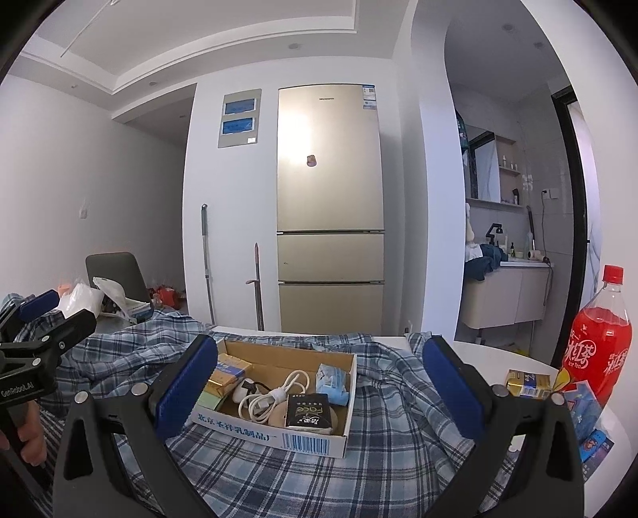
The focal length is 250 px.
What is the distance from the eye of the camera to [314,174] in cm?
114.6

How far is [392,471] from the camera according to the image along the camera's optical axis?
177mm

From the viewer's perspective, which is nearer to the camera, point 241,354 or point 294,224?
point 241,354

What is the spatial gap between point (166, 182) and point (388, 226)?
10.351 ft

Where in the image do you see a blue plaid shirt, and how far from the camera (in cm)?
(391, 470), 17.7 cm

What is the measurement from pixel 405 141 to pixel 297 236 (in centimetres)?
105.1

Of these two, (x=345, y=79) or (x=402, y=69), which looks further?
(x=345, y=79)

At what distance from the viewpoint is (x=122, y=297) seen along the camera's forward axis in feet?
1.564

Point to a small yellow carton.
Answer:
(526,383)

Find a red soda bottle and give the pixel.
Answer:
(598,343)

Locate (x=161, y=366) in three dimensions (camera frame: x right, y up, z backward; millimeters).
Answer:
(-283, -182, -351)

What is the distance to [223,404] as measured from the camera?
0.278m

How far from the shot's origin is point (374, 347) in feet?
1.378

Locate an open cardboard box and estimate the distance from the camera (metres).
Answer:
(311,440), 0.203 metres

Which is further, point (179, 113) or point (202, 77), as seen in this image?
point (179, 113)

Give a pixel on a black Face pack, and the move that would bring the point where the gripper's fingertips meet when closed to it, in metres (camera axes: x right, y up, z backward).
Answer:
(311, 411), offset (-0.008, -0.123, -0.106)

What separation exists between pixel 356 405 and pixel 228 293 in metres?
1.683

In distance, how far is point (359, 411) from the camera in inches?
11.22

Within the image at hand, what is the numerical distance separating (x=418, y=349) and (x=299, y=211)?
0.904 metres

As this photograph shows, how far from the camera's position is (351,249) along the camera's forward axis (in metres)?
1.182

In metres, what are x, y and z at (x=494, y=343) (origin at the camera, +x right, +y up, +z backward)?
(1.549, -0.678, -1.668)

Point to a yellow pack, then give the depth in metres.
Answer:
(227, 375), 0.287 metres

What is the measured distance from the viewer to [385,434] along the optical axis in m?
0.235
